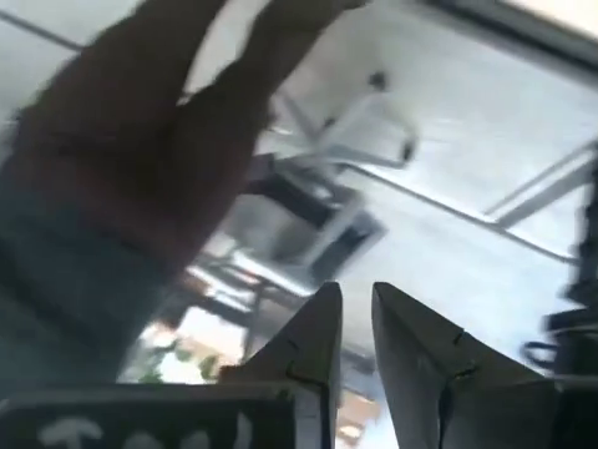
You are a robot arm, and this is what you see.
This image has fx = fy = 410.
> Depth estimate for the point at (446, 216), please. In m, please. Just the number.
1.592
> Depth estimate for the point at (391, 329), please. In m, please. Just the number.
0.085
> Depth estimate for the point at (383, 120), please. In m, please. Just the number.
1.275
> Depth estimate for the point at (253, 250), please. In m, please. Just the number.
1.122
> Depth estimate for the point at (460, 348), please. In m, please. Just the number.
0.067
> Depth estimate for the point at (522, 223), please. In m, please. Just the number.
1.477
